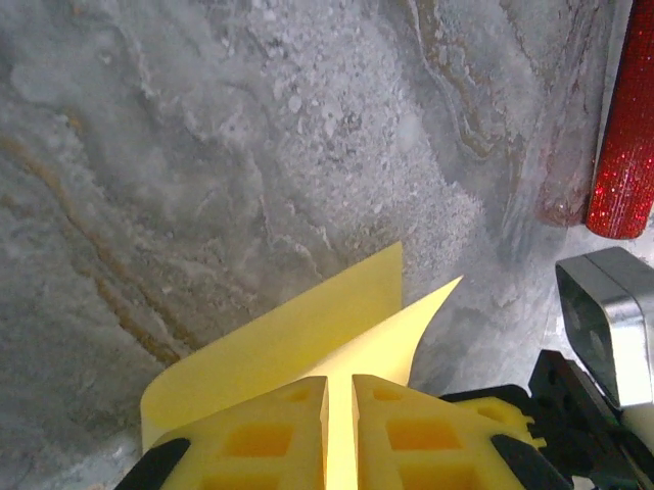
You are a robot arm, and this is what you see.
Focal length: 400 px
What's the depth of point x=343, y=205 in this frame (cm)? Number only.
11.6

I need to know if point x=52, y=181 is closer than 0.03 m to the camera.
No.

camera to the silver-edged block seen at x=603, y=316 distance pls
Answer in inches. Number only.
4.9

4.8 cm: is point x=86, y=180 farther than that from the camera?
Yes.

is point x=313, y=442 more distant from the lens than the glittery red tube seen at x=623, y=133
No.

